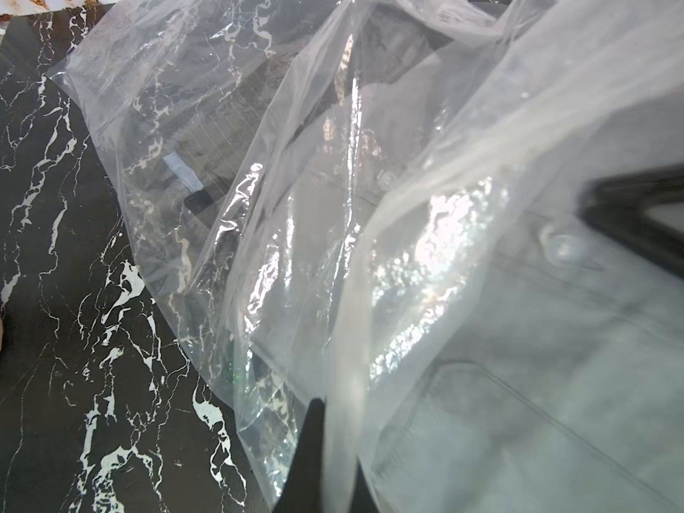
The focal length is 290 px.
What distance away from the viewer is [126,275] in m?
0.272

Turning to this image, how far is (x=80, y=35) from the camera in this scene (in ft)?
1.263

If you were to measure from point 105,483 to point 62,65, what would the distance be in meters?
0.477

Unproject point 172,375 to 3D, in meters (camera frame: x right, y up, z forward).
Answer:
(-0.148, -0.097, 0.244)

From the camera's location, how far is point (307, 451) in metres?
0.069

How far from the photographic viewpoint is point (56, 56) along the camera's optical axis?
1.218ft

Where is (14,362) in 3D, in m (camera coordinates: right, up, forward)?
(-0.299, -0.090, 0.246)

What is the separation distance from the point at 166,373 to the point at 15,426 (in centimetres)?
13.0

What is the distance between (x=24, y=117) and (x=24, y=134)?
0.027 metres

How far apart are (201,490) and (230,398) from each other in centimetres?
6.3

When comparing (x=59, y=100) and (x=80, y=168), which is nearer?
(x=80, y=168)

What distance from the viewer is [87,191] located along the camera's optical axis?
302 millimetres

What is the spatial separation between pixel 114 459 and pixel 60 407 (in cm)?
6.7

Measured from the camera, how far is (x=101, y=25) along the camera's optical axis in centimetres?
38.4

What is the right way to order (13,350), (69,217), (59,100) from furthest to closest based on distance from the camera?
1. (59,100)
2. (69,217)
3. (13,350)

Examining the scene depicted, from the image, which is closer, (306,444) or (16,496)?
(306,444)

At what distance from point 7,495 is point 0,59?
1.688 feet

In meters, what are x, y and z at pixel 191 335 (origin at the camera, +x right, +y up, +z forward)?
(-0.136, -0.066, 0.253)

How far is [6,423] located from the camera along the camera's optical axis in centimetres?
23.1

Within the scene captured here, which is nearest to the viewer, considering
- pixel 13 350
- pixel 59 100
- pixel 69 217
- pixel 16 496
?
pixel 16 496

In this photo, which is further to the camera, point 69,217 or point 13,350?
point 69,217

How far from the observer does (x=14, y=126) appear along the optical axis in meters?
0.333

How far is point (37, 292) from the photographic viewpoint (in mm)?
267
